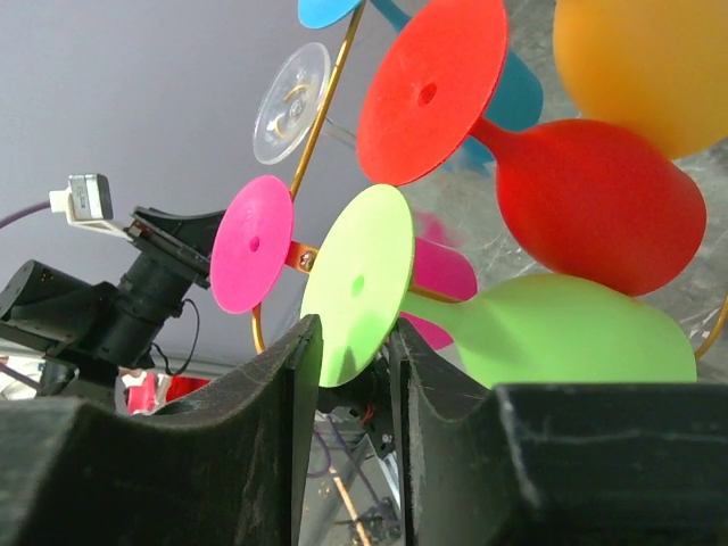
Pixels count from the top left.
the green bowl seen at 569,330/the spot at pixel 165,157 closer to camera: the green bowl seen at 569,330
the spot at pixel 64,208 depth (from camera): 410 millimeters
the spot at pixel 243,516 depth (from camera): 65 millimeters
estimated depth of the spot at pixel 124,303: 412 millimeters
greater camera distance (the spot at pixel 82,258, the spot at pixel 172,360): the spot at pixel 172,360
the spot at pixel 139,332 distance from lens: 419 millimeters
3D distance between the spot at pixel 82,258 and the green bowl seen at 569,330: 697 millimeters
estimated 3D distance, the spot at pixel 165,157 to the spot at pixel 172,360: 393 millimeters
